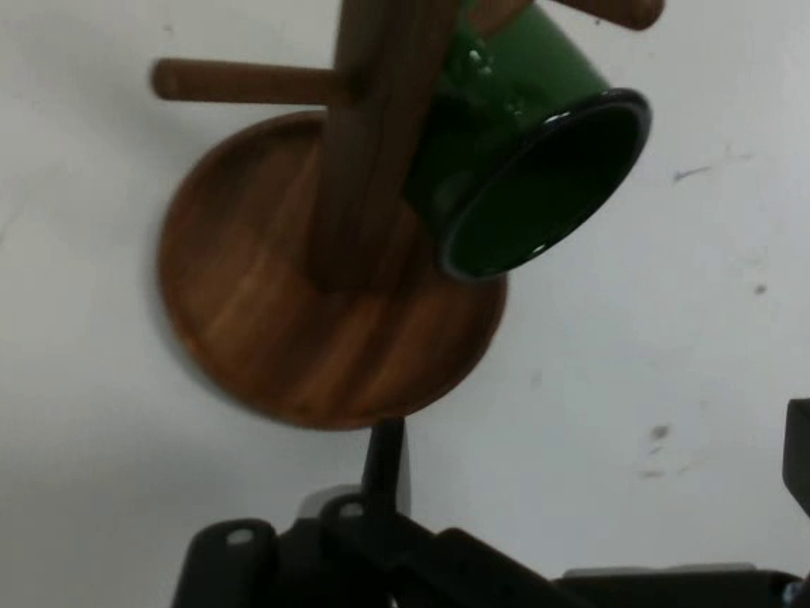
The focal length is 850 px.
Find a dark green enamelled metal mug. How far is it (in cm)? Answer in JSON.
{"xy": [531, 141], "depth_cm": 25.6}
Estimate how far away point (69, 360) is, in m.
0.320
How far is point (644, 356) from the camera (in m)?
0.404
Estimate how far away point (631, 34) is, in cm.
49.2
